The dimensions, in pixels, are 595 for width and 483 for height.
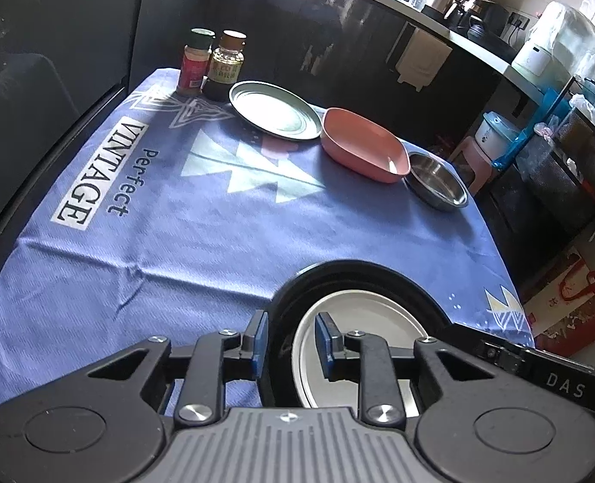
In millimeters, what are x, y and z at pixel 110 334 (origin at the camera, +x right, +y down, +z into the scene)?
(-125, 62, 185)

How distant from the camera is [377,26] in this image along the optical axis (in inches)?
46.40

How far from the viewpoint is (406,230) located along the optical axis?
15.25 inches

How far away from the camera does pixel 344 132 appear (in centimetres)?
47.4

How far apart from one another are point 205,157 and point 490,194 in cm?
105.9

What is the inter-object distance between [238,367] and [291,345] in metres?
0.091

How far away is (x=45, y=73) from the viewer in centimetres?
29.2

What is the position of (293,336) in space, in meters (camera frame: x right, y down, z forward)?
(-0.002, 0.057, 0.188)

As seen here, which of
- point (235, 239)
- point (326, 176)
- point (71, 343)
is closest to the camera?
point (71, 343)

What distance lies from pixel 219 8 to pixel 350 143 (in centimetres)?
112.5

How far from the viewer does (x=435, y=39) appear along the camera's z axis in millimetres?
1092

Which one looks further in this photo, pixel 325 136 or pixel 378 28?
pixel 378 28

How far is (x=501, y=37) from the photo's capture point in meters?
1.169

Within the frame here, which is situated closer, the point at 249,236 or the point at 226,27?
the point at 249,236

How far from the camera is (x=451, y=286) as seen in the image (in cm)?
35.1

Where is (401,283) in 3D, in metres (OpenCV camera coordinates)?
(0.084, 0.034, 0.250)

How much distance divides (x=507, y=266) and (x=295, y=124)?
904 millimetres

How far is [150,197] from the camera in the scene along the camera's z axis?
0.274 meters

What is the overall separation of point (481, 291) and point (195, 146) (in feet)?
1.288

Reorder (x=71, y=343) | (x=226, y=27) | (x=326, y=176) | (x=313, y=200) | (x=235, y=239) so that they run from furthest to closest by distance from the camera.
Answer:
1. (x=226, y=27)
2. (x=326, y=176)
3. (x=313, y=200)
4. (x=235, y=239)
5. (x=71, y=343)

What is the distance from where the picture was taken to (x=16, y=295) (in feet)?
0.540

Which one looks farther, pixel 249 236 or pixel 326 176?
pixel 326 176

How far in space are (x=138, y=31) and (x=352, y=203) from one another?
0.596m
